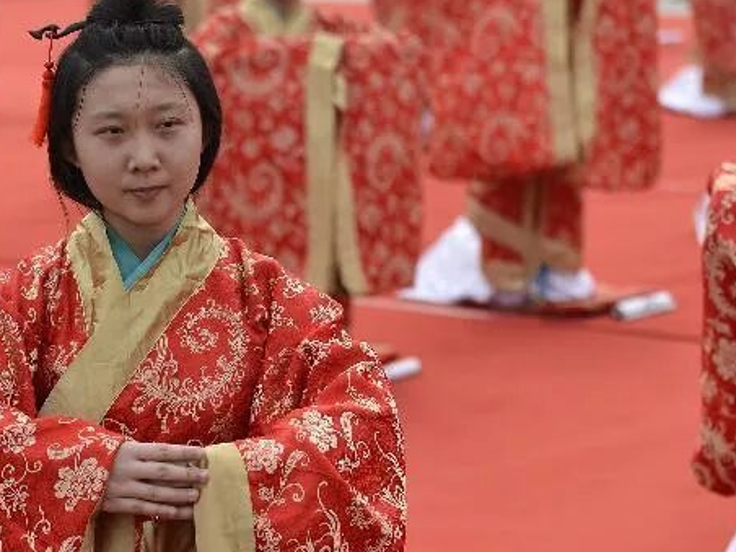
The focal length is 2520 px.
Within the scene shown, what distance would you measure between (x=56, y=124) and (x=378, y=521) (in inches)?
23.6

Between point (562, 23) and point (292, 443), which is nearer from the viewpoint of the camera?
point (292, 443)

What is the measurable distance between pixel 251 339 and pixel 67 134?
1.06 ft

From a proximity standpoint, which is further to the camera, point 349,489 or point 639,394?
point 639,394

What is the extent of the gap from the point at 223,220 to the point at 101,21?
3.45 metres

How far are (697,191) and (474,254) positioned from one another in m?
2.17

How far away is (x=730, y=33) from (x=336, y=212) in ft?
19.6

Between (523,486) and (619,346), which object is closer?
(523,486)

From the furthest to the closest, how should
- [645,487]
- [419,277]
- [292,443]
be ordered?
[419,277], [645,487], [292,443]

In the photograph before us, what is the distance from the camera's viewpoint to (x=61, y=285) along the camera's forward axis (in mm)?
2966

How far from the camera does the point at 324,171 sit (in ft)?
20.9

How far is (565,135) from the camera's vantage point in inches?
292

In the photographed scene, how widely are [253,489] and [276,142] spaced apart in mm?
3623

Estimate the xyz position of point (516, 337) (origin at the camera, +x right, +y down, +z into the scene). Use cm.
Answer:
(44, 18, 739)

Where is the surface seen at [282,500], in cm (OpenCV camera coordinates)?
(-9, 25, 279)

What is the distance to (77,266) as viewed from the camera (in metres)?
2.96

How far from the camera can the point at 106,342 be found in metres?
2.91

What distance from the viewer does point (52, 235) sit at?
29.1 feet

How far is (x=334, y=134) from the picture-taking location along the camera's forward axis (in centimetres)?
638

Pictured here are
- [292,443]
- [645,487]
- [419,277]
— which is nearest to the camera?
[292,443]

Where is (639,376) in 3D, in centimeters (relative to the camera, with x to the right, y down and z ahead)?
(73, 27, 681)

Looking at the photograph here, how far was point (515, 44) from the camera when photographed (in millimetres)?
7491

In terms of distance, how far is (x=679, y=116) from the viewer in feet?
39.9
